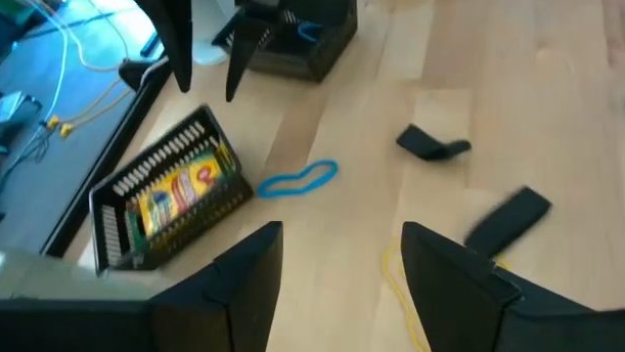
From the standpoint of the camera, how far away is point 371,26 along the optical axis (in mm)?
388

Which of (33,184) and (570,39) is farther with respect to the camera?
(33,184)

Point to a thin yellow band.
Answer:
(396, 289)

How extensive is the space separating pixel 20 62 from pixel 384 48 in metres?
4.653

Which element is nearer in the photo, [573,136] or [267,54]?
[573,136]

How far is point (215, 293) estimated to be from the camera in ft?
0.198

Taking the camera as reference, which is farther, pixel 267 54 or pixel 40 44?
pixel 40 44

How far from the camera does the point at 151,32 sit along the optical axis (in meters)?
2.636

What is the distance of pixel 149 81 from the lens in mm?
493

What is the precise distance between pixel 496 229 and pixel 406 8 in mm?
280

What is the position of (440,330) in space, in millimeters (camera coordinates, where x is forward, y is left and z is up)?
(80, -31, -38)

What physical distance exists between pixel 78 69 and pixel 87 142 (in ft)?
3.778

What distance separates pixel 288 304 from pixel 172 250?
13.4 cm

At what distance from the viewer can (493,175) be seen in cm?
24.9

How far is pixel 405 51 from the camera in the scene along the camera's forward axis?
34.7 cm

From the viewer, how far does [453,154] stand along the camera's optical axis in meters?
0.252

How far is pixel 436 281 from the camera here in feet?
0.268

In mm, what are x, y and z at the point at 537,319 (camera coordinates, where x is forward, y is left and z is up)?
(51, -35, -22)
